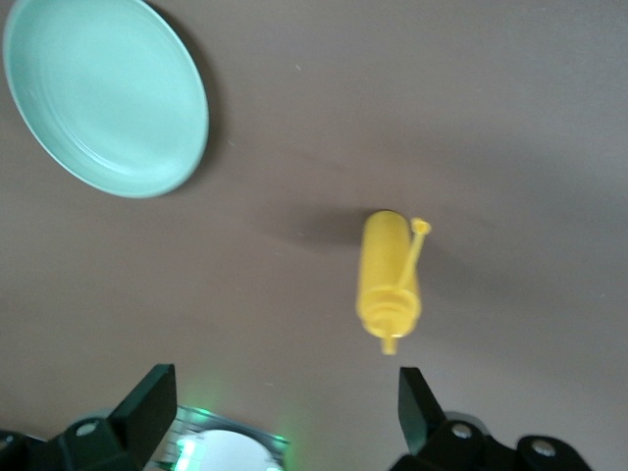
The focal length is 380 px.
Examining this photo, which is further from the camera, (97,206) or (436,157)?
(97,206)

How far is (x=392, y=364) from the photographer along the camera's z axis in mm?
520

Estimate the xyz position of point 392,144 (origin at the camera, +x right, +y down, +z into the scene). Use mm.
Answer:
(75, -91, 372)

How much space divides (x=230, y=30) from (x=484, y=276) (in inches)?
14.43

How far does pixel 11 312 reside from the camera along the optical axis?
1.884 feet

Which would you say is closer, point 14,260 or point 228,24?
point 228,24

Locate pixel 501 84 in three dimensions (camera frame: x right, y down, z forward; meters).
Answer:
(0.164, -0.135, 0.334)

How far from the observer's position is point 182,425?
25.98 inches

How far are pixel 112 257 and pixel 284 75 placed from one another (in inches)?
12.95

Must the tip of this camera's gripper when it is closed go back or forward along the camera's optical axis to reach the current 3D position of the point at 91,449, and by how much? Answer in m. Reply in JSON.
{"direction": "back", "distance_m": 0.067}

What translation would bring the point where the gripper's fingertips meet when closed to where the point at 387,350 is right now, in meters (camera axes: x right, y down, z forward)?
(0.065, 0.027, 0.125)

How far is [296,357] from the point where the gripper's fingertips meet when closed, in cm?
39.2

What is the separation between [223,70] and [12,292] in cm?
47.4

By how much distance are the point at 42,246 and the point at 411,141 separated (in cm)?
48.9

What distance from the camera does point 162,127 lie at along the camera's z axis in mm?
391

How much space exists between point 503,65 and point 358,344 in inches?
14.28

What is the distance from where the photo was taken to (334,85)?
0.353 m

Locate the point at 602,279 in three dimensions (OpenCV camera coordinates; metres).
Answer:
(0.314, 0.046, 0.413)

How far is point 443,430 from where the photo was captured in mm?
106

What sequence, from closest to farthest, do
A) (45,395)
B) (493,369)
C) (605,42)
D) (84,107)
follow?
(605,42) < (84,107) < (493,369) < (45,395)

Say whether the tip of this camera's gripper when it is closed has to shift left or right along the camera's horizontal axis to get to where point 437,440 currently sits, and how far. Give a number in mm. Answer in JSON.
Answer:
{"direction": "right", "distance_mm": 43}

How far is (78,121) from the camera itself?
400 millimetres

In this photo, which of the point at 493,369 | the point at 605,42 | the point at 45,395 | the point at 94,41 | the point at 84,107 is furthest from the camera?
the point at 45,395

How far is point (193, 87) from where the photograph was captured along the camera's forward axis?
1.186 ft

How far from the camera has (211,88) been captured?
37.0 centimetres

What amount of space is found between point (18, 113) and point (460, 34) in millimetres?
460

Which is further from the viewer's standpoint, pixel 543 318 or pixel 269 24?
pixel 543 318
